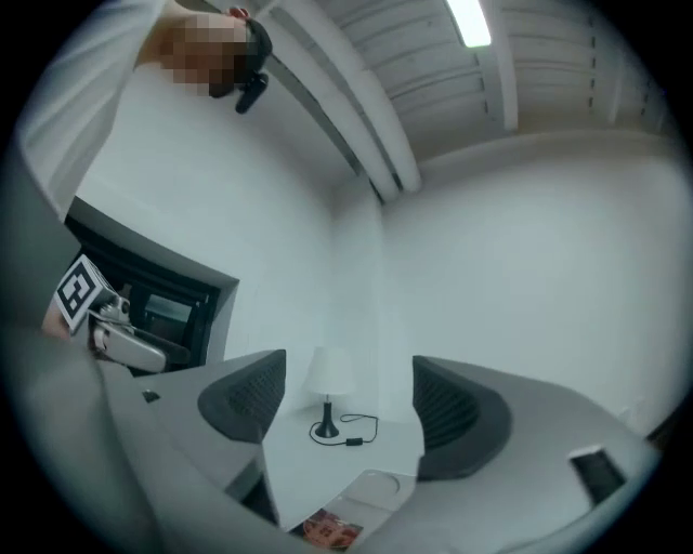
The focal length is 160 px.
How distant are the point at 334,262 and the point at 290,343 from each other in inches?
26.08

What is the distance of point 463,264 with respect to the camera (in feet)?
2.991

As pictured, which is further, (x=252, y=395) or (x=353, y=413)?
(x=353, y=413)

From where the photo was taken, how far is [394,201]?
4.608 ft

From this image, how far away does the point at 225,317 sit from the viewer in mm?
605

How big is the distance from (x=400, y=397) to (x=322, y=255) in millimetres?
1086

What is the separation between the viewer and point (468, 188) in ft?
3.392

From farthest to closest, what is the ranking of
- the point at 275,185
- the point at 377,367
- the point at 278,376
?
the point at 275,185 > the point at 377,367 > the point at 278,376

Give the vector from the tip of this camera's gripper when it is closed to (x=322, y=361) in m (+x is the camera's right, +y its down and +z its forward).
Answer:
(-0.095, 0.290, 0.480)

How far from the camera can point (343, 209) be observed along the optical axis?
140.6cm

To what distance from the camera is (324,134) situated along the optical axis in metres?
1.096

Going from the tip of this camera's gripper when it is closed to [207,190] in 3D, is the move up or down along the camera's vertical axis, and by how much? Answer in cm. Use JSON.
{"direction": "up", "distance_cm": 43.3}

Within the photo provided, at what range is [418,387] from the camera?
0.252 ft

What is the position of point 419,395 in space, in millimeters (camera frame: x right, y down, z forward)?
(40, 68, 75)

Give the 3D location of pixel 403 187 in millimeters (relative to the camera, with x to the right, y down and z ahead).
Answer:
(508, -801, 1357)

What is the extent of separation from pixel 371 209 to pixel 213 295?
3.980 feet

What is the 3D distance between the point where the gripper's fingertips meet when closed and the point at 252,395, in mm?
62

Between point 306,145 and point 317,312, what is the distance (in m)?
1.370

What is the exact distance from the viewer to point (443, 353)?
0.807 meters

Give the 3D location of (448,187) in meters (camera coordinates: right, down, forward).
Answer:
(0.838, -0.724, 1.137)

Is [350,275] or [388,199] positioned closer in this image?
[350,275]

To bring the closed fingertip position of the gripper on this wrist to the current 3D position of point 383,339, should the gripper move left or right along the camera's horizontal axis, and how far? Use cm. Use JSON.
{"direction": "right", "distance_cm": 20.7}

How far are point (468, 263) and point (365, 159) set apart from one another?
1.047 m

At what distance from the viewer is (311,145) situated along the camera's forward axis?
1.167 meters

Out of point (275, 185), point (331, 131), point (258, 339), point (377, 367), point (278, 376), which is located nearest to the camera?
point (278, 376)

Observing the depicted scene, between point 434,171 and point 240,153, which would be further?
point 434,171

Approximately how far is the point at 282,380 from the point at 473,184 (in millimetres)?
1608
